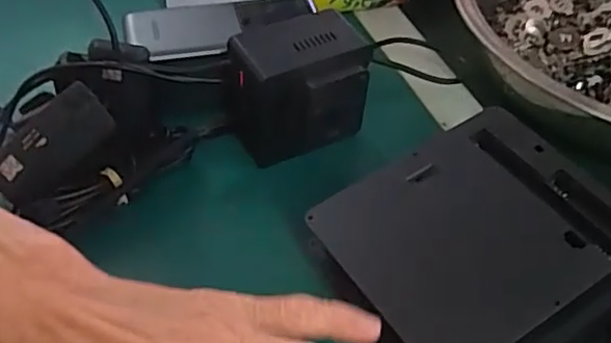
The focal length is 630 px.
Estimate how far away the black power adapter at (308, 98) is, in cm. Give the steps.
Endpoints: (301, 15), (300, 156)
Actual size ≈ 8.6 cm
Size in pixels = √((301 - 300)² + (156 - 15)²) = 141 px
Depth = focal length × actual size / size in pixels = 630 × 8.6 / 141 = 38.4 cm
